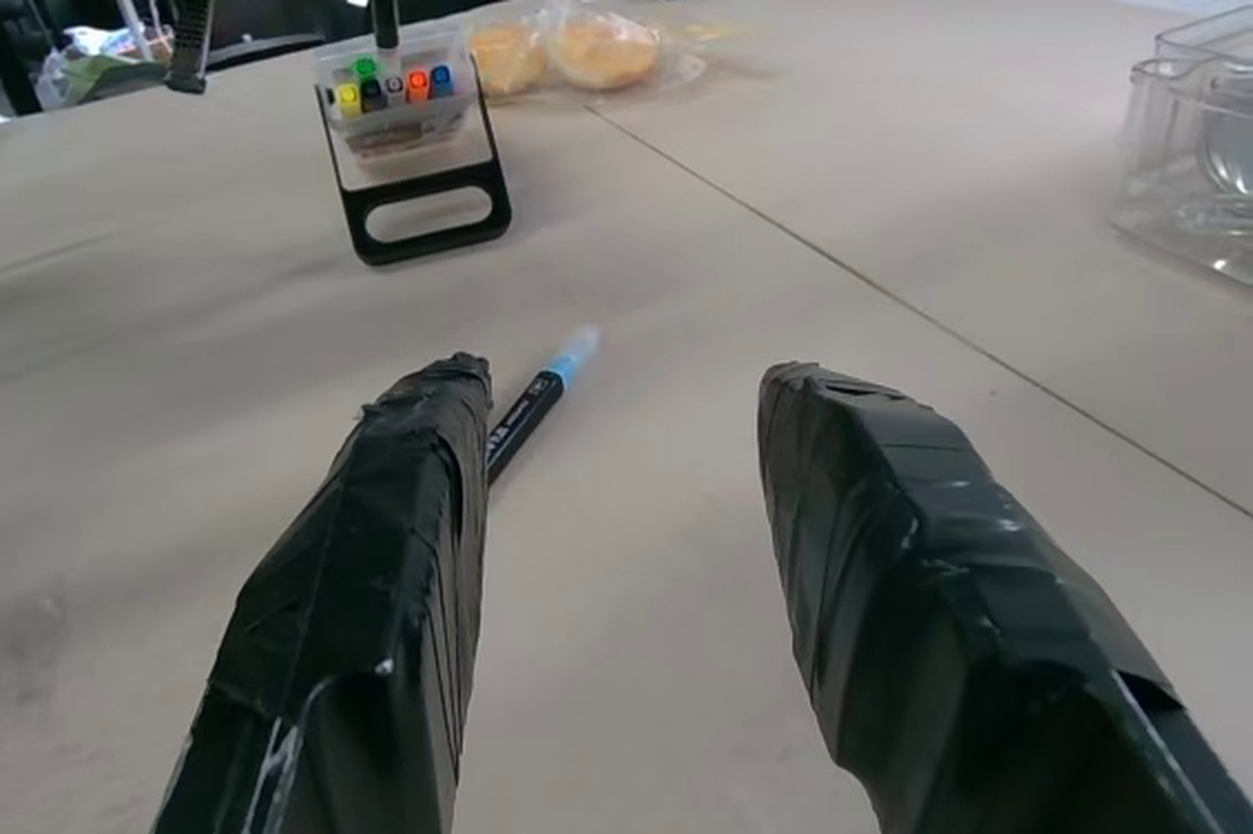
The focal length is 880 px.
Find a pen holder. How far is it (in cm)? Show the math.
Pixel: (399, 151)
Opposite edges: (393, 65), (437, 250)
Span in pixels = √((437 - 393)² + (250 - 65)²) = 190 px
Actual span ≈ 8.4 cm
Distance = focal length × actual span / span in pixels = 880 × 8.4 / 190 = 38.9 cm
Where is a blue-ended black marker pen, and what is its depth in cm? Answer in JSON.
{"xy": [547, 386], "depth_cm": 29.5}
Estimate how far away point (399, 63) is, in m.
0.387
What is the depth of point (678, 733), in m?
0.205
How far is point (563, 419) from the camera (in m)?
0.299
